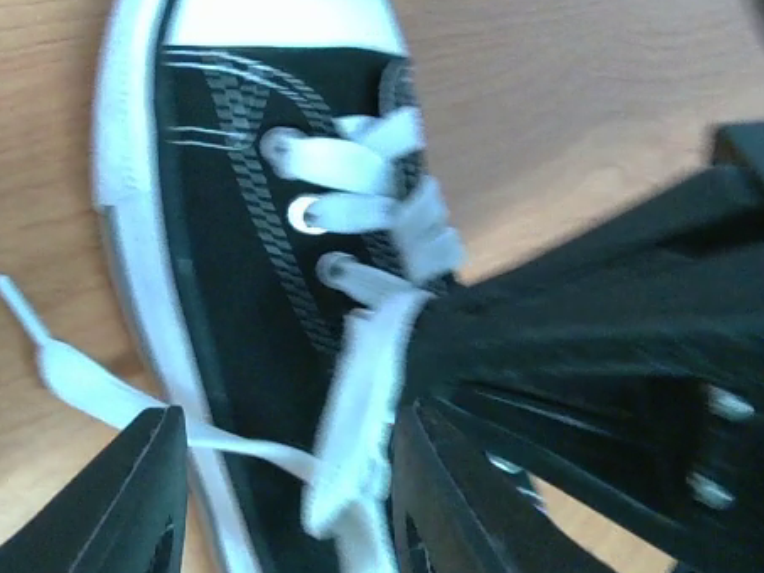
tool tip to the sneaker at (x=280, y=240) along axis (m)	0.07
